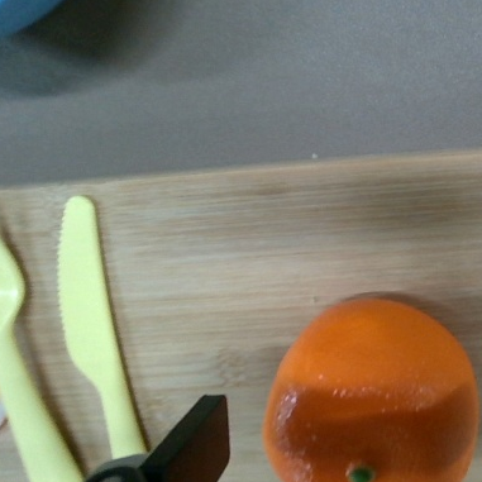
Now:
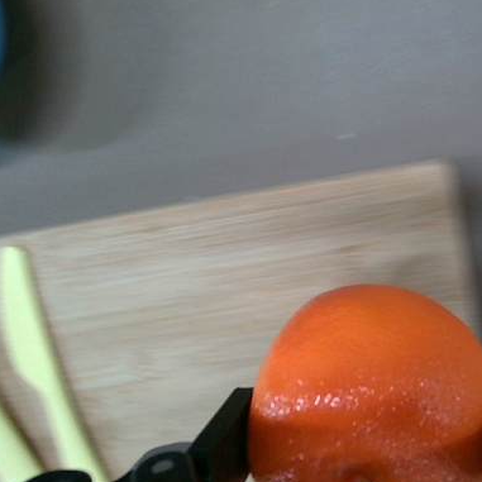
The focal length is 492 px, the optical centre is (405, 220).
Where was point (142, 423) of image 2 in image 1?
hidden
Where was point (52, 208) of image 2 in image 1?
[133, 152]
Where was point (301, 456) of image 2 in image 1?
moved
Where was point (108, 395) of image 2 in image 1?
[180, 400]
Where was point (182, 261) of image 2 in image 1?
[302, 237]
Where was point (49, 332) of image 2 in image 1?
[115, 312]
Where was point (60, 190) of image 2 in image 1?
[146, 130]
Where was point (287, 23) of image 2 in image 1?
out of view
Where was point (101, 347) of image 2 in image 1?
[180, 338]
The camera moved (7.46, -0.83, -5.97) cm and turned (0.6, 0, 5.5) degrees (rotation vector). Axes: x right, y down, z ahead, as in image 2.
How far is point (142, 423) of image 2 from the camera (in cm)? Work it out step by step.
Same point in image 1: hidden, so can't triangulate
Estimated depth: about 26.9 cm
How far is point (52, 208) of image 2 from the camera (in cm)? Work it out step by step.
Same point in image 1: (133, 152)
Lens distortion: small
Corrected for the turn = (133, 152) rotated by (-0.6, 0, -5.5) degrees = (128, 184)
Parallax in x = 128 - 52 = 76 px
Pixels from centre = 128 - 405 = -277 px
Depth = (focal length * move right - pixels from centre * move ahead) / parallax = (492 * 7.46 - (-277) * (-5.97)) / 76 = (3670.32 - 1653.69) / 76 = 2016.63 / 76 = 26.5 cm
